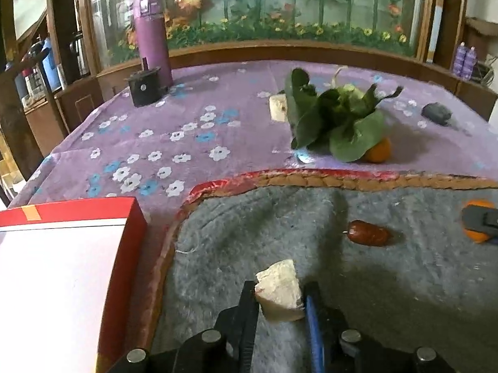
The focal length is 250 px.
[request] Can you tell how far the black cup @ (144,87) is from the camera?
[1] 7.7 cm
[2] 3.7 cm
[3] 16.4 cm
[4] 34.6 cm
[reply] [4]
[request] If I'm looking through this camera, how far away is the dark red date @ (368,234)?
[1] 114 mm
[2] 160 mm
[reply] [2]
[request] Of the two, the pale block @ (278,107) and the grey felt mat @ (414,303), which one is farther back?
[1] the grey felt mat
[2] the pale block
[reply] [2]
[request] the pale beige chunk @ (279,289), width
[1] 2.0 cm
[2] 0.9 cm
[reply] [1]
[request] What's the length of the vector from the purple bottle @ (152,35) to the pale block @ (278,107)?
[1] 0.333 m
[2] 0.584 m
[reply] [1]
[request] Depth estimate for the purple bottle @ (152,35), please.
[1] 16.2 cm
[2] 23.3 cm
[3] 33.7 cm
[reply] [3]
